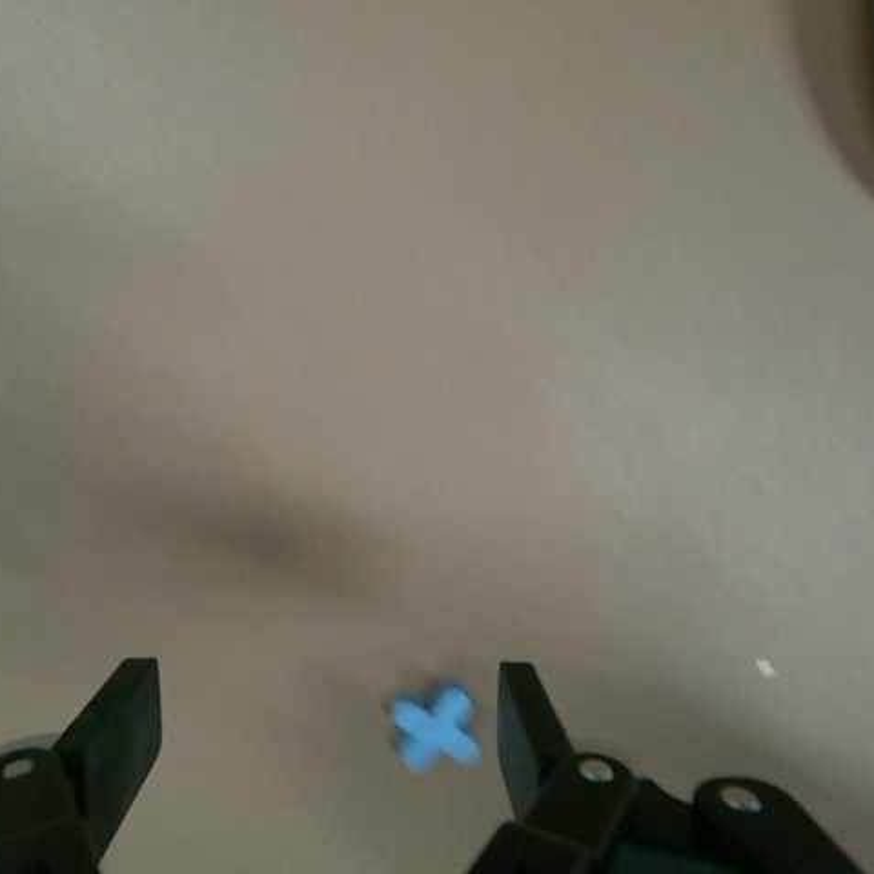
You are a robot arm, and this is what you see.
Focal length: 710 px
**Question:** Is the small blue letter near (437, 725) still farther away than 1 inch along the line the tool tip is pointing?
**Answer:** Yes

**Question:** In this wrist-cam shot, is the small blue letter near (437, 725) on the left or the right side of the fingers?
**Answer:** right

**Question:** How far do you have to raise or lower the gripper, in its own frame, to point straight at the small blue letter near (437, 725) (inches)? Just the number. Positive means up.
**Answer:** -1.2

